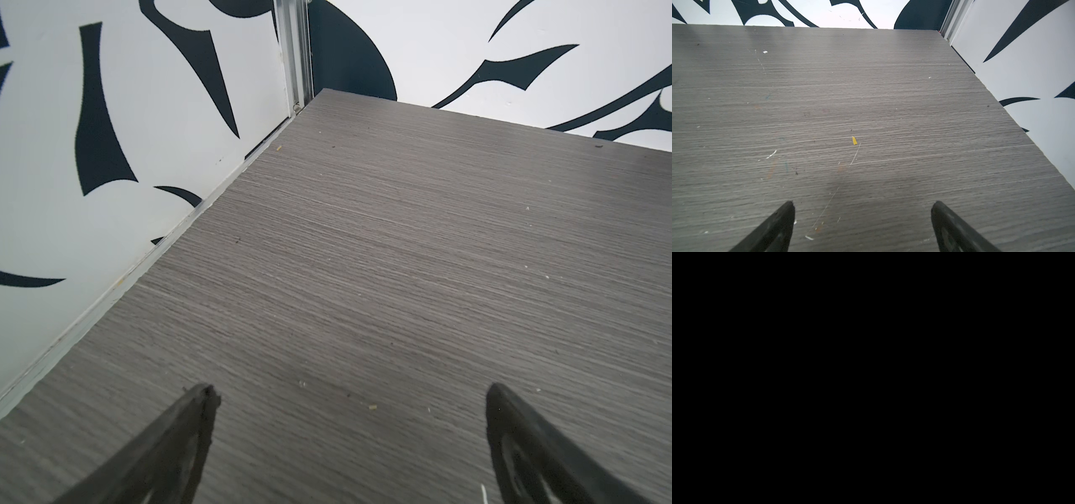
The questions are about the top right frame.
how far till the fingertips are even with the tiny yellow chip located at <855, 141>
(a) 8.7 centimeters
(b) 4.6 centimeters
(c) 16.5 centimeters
a
